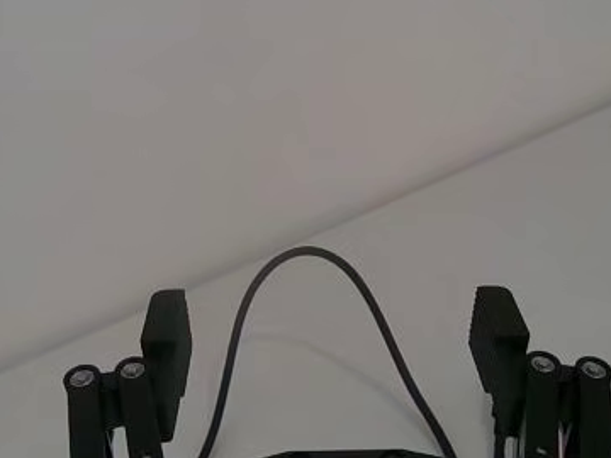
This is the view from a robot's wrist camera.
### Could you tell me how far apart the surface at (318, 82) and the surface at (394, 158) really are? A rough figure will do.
116 mm

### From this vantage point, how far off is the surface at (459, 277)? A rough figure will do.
503 mm

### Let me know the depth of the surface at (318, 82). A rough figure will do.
520 mm

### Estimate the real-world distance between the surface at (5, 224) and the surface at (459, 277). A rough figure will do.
320 mm

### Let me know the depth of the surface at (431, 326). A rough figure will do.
459 mm

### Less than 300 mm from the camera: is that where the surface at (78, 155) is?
no

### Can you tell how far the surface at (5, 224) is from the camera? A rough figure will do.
429 mm

